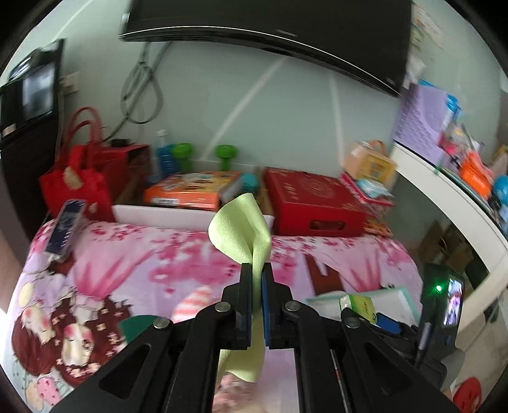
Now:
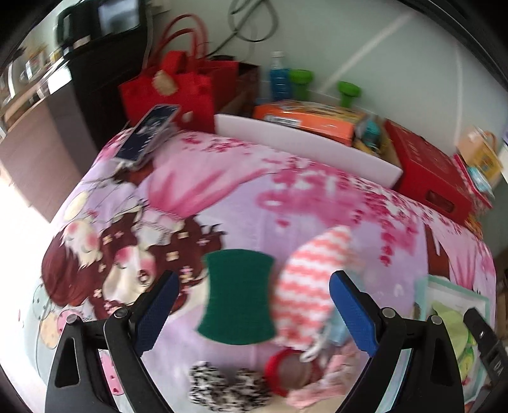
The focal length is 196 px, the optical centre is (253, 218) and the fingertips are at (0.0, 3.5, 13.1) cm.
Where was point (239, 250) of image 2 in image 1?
[139, 316]
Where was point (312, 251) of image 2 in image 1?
[184, 308]
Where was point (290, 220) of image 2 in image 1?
[175, 287]
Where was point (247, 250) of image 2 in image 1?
[144, 315]
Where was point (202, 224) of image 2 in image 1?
[115, 301]
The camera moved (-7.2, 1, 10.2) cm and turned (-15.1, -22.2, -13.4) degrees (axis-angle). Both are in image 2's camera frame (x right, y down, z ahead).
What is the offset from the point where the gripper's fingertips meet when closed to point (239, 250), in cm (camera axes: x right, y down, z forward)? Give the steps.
Match in image 1: (139, 316)
Lens distortion: too large to triangulate
Estimated depth ≈ 20.3 cm
Right of the camera = (x − centre x) × depth ÷ focal length = (239 − 253) × 20.3 ÷ 196 = -1.4 cm
Down from the camera = (y − centre y) × depth ÷ focal length = (250 − 218) × 20.3 ÷ 196 = 3.3 cm
Offset = (right, down, depth) − fingertips = (-1.4, 3.3, 20.3) − (0.0, 3.5, 13.1) = (-1.4, -0.2, 7.2) cm
Between the fingers? no
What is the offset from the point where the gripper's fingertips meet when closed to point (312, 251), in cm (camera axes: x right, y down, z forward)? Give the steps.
Match in image 1: (184, 308)
Lens distortion: too large to triangulate
Estimated depth ≈ 19.2 cm
Right of the camera ≈ 6.1 cm
Down from the camera ≈ 3.3 cm
Offset = (right, down, depth) − fingertips = (6.1, 3.3, 19.2) − (0.0, 3.5, 13.1) = (6.1, -0.2, 6.1) cm
Between the fingers? no
